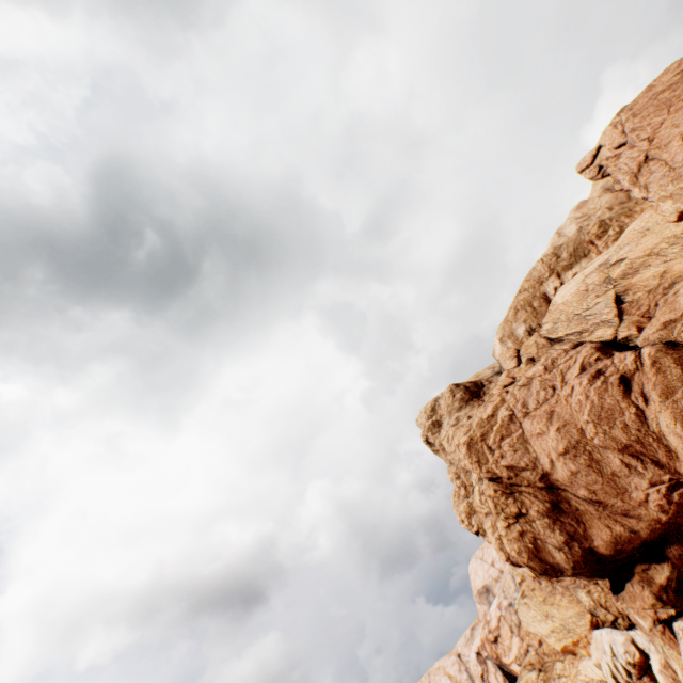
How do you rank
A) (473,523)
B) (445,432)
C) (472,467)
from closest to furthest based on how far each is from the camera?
(472,467), (473,523), (445,432)

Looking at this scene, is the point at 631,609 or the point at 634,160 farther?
the point at 631,609

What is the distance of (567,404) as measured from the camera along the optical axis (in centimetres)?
2244

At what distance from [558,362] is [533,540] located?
1280cm

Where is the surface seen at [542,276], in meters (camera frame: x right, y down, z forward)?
(20.45, -6.56, 34.72)

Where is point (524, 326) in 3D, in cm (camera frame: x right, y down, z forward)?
(1889, -160, 3525)

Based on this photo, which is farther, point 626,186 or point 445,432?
point 445,432

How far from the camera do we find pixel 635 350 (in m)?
20.5

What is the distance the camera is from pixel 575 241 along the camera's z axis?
33.3m

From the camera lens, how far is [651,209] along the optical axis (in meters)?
26.9

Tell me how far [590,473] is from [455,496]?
47.2 ft

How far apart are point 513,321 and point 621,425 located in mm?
17864

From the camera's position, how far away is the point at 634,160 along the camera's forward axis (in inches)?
1060

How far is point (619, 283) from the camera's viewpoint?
2545 centimetres

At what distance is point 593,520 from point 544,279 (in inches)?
875

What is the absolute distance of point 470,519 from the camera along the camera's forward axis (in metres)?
30.3

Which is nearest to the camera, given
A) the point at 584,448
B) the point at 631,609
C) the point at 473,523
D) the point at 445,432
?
the point at 584,448

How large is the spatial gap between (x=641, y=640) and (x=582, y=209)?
2273 inches

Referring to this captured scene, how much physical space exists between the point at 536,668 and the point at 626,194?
86436mm

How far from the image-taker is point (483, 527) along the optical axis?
29.1m

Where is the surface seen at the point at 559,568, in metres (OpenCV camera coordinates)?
(15.09, 15.68, 23.61)

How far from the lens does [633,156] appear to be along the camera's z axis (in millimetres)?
27062

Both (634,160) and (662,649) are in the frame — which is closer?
(634,160)
